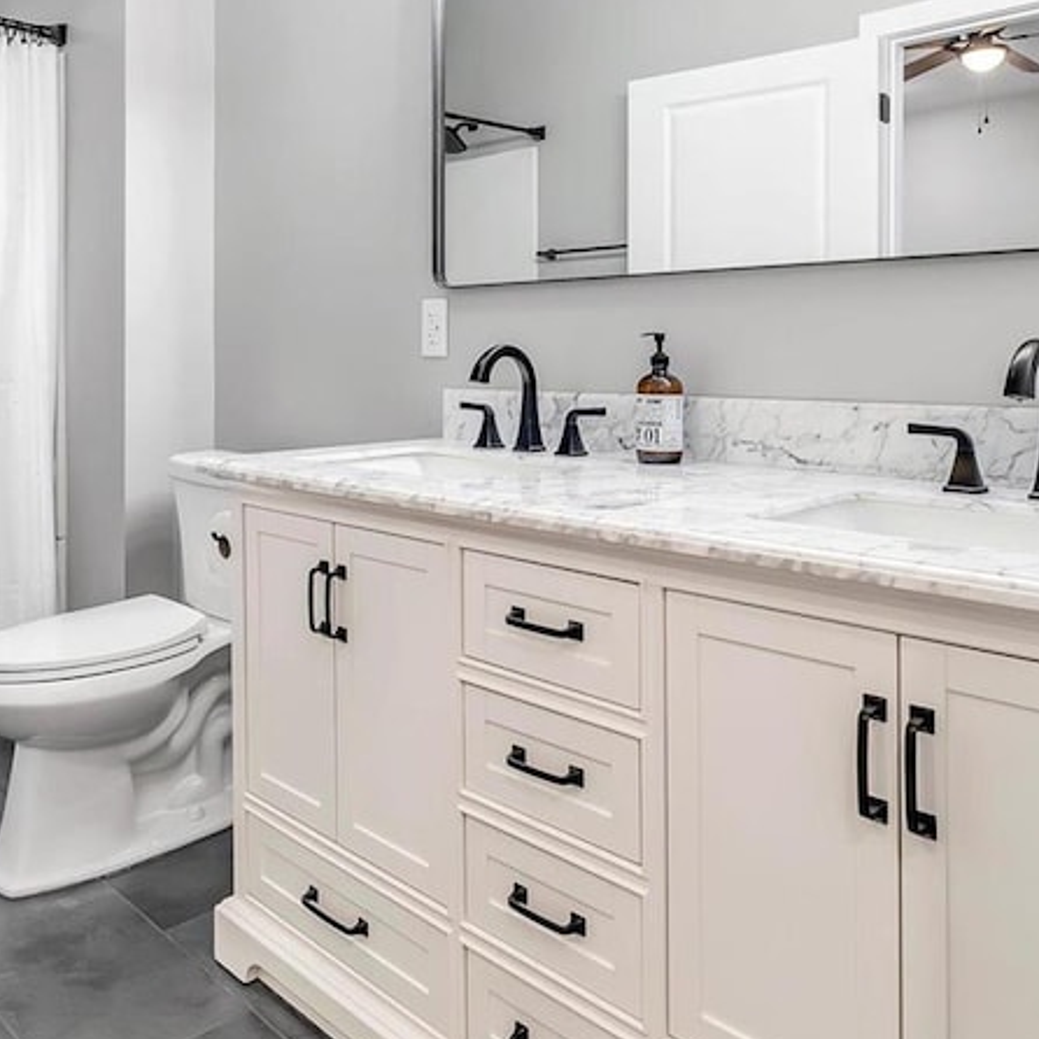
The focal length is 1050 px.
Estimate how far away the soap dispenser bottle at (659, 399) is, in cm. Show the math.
Opposite edges: (659, 332), (659, 465)
Actual size ≈ 21.3 cm
Apparent size = 465 - 332 = 133 px
Depth = focal length * actual size / apparent size = 1050 * 21.3 / 133 = 168.2 cm
